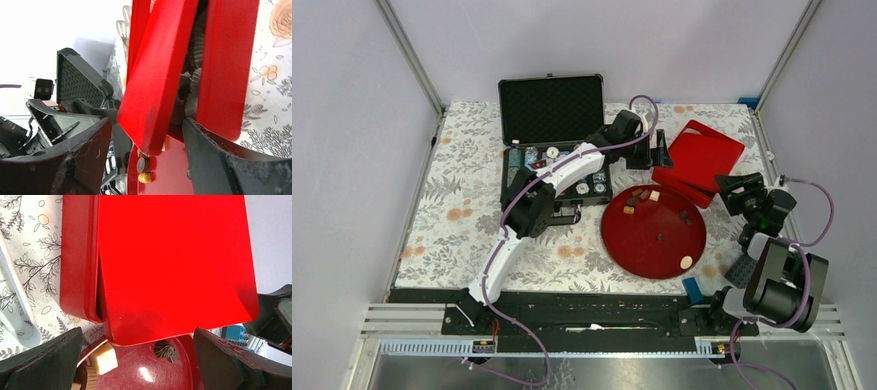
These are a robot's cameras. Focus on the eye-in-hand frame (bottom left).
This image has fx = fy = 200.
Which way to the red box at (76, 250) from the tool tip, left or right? left
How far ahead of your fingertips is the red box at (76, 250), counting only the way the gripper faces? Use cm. 6.0 cm
